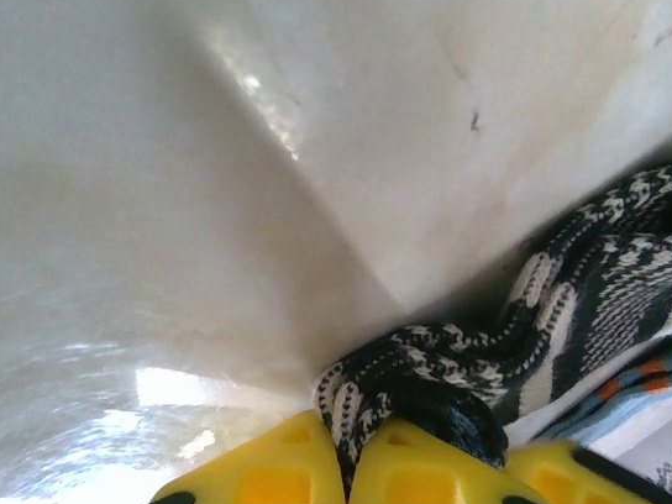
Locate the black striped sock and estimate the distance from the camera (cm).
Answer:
[599, 287], 8.9 cm

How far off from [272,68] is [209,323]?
0.110 ft

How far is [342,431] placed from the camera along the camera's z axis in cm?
8.0

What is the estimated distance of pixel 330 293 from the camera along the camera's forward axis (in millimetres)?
71

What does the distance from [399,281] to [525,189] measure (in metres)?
0.02

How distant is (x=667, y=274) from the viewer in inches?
3.55

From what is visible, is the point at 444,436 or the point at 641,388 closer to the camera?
the point at 444,436

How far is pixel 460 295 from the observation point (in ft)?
0.30

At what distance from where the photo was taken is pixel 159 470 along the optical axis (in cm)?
8.3

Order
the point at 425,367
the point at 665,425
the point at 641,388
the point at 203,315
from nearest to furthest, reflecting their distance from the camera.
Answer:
the point at 203,315 < the point at 425,367 < the point at 641,388 < the point at 665,425

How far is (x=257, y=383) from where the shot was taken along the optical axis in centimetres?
7.8

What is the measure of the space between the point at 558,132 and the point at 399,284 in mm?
32

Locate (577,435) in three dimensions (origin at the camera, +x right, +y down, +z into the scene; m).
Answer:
(0.117, 0.089, 0.229)

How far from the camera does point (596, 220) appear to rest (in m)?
0.09

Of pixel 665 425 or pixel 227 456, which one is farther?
pixel 665 425

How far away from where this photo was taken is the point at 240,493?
0.07 meters

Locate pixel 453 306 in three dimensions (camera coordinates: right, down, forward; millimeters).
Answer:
(23, 11, 92)

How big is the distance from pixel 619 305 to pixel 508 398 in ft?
0.10
